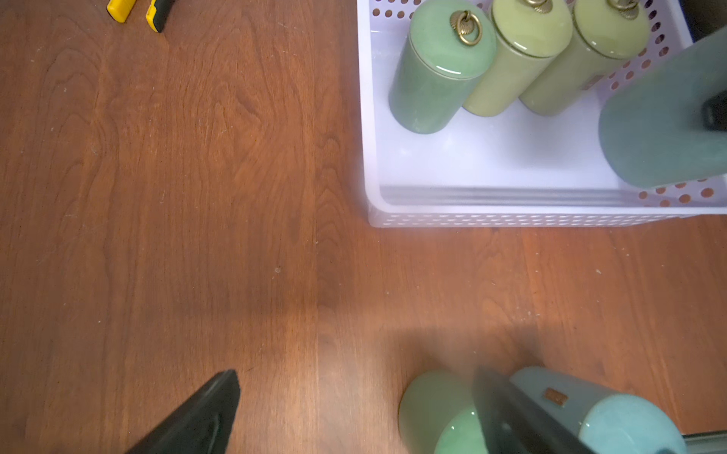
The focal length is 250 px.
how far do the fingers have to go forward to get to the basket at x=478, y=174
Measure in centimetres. 22.9 centimetres
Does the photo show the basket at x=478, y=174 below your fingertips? no
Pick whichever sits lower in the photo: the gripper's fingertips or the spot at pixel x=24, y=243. the gripper's fingertips
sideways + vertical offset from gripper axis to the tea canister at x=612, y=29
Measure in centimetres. 24.1 centimetres right; 14.0 centimetres up
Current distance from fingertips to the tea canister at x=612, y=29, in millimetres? 364 millimetres
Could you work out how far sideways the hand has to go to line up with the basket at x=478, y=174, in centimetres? 13.9 centimetres right
